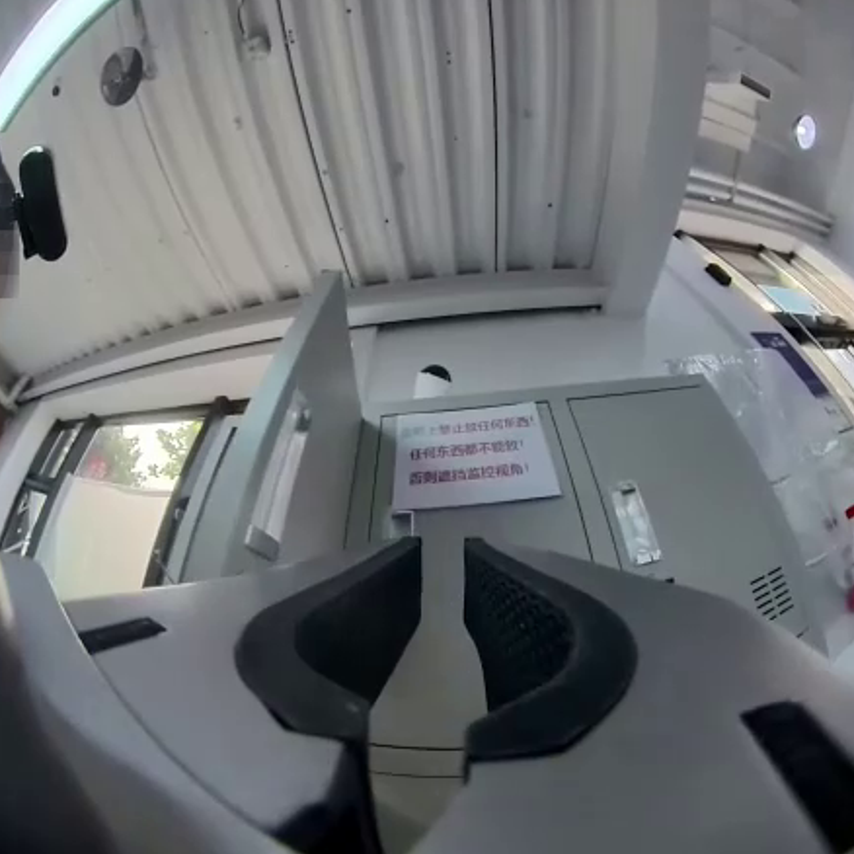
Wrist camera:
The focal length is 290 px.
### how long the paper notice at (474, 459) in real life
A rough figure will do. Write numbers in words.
twenty-one centimetres

